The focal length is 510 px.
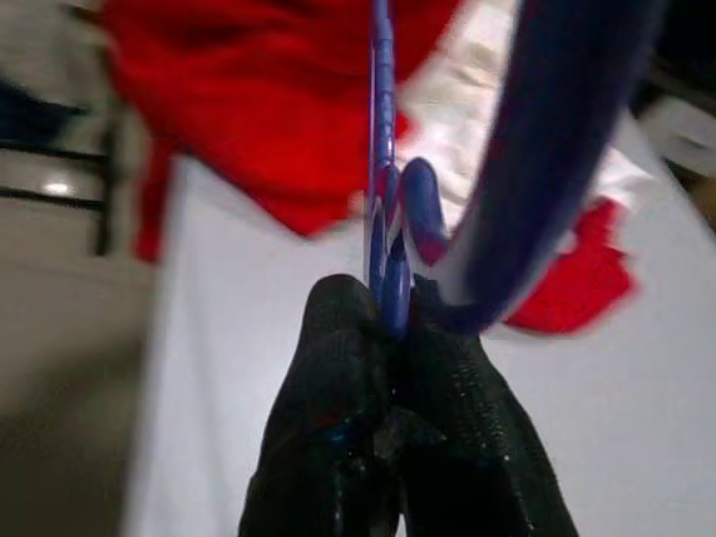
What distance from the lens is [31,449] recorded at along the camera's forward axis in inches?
30.25

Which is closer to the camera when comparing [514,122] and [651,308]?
[514,122]

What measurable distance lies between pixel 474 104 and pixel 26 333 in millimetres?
808

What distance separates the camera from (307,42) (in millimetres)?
316

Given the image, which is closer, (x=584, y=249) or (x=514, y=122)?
(x=514, y=122)

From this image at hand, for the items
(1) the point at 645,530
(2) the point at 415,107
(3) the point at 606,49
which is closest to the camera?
(3) the point at 606,49

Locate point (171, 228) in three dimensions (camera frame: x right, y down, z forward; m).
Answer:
(-0.103, -0.022, 0.279)

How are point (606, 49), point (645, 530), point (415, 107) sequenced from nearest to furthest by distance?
1. point (606, 49)
2. point (645, 530)
3. point (415, 107)

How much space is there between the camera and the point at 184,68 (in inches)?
12.27

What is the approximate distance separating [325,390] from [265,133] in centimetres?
29.1

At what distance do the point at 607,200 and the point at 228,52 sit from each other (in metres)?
0.353

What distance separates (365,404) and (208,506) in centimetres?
17.5

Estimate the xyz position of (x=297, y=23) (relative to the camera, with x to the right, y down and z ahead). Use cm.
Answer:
(-3.6, -14.7, 30.5)

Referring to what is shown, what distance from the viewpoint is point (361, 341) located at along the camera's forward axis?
6.9cm

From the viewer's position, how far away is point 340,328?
71 mm

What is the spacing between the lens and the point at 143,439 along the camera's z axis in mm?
207

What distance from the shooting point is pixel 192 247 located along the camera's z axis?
0.911ft

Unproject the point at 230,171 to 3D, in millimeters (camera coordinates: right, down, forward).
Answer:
(-79, -60, 312)

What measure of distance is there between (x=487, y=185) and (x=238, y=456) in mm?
197

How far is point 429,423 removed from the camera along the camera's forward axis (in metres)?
0.062

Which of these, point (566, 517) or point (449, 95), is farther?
point (449, 95)

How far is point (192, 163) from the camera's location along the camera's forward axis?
0.313 m

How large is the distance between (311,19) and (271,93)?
55 mm
